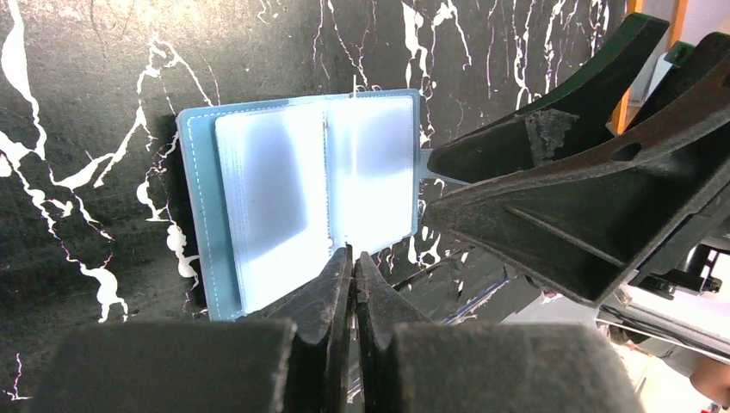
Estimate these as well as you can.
Q: Along the viewing direction, how far away is pixel (722, 176), in meters?
A: 0.117 m
Q: Along the viewing direction, how far away is pixel (603, 219), in meters?
A: 0.147 m
Q: Along the viewing direction, how far away is pixel (721, 233), in meters?
A: 0.149 m
Q: Along the viewing direction, how far away is pixel (515, 134), in meters?
A: 0.196 m
Q: Along the viewing direction, how far away is pixel (324, 323), in meters?
A: 0.075 m
Q: Along the viewing direction, how far away is pixel (287, 199), in meters?
A: 0.187 m
Q: what depth is pixel (507, 70) at
I need it in meters.
A: 0.311 m
Q: Next, the distance between pixel (324, 323) and pixel (287, 199). I need it in meters.
A: 0.119 m
